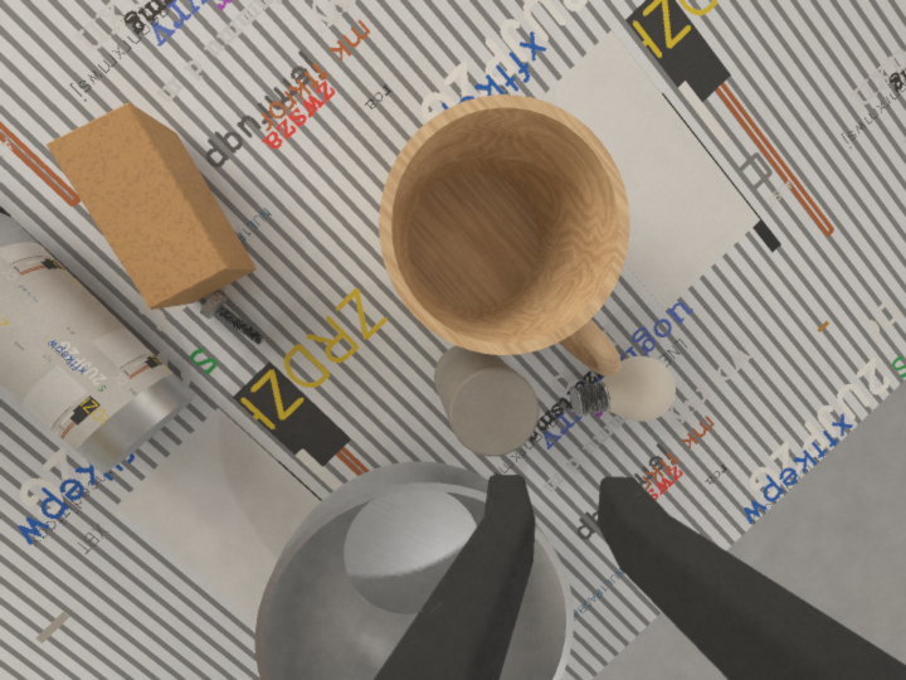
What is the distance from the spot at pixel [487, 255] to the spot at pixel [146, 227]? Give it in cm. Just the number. 16.3
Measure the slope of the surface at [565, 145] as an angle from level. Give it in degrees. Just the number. 87
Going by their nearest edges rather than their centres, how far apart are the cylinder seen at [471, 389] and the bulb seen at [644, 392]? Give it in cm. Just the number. 3.7
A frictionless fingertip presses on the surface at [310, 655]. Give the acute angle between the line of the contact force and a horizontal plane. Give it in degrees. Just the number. 17
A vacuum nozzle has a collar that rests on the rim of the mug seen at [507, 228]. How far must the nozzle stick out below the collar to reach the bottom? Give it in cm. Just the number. 8.5
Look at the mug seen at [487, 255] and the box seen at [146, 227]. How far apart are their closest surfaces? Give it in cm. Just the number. 7.0
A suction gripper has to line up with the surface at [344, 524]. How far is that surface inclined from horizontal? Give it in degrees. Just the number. 46
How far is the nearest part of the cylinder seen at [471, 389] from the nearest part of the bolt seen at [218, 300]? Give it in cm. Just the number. 9.2
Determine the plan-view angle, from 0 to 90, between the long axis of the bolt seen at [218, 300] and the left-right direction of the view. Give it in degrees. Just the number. 39
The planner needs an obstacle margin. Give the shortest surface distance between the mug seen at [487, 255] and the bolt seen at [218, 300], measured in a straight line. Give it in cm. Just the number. 8.1
